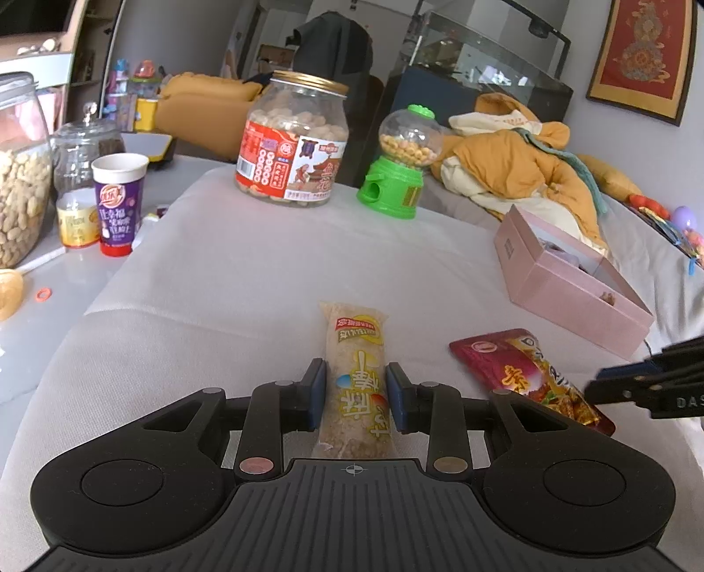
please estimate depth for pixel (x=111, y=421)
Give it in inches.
Roughly 4.1 inches.
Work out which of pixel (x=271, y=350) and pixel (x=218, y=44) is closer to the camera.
Pixel (x=271, y=350).
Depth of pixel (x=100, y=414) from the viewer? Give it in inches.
It's roughly 4.0 inches from the lens.
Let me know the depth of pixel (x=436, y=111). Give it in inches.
That's 55.5 inches.
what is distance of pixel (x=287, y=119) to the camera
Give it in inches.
11.6 inches.
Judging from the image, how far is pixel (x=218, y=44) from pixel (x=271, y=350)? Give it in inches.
Roughly 186.9 inches in a straight line.
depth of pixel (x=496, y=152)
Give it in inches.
About 38.8 inches from the camera.
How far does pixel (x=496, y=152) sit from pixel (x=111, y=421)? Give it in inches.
Estimated: 46.7 inches.
